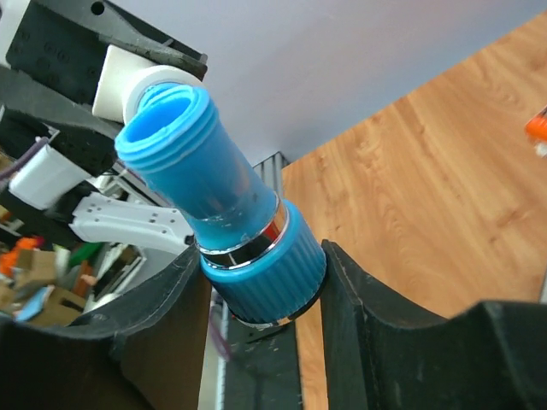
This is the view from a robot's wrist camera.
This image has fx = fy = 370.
Q: Say which is more distant from the camera: point (x=508, y=173) or point (x=215, y=82).
A: point (x=215, y=82)
Q: How far is point (x=355, y=45) to point (x=341, y=287)?
A: about 634 millimeters
Q: When you look at this photo, can you tell me which of the two, point (x=179, y=250) or point (x=280, y=215), is positioned farther away from the camera that took it?
A: point (x=179, y=250)
Q: camera to point (x=355, y=45) distance pls
A: about 639 millimeters
